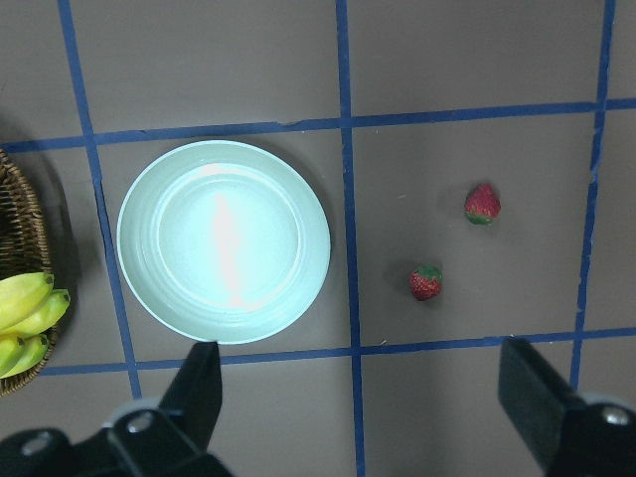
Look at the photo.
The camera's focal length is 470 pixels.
If told to leave out the wider object, which of the plate at (224, 248) or the small red strawberry at (424, 280) would you keep?

the small red strawberry

Held at the same distance in front of a wrist camera, which would block less of the view, the small red strawberry at (424, 280) or the plate at (224, 248)?

the small red strawberry

